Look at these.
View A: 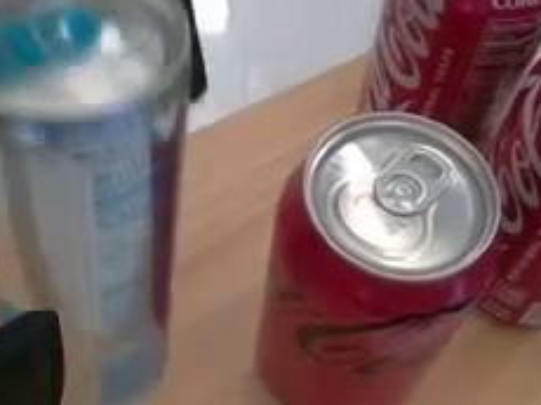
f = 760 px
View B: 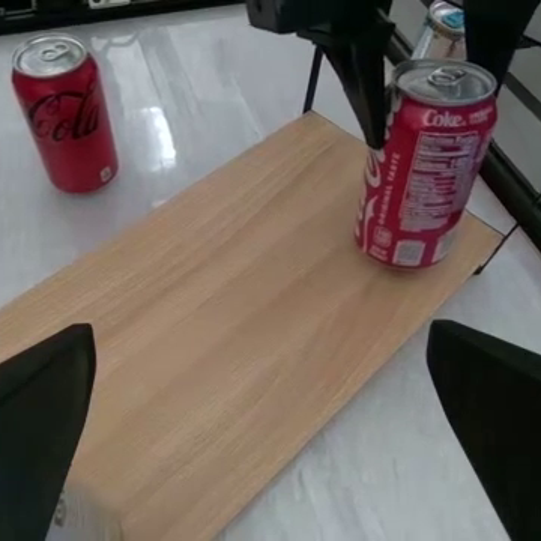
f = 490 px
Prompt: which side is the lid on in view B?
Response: left

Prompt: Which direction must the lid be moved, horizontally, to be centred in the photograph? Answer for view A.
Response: left

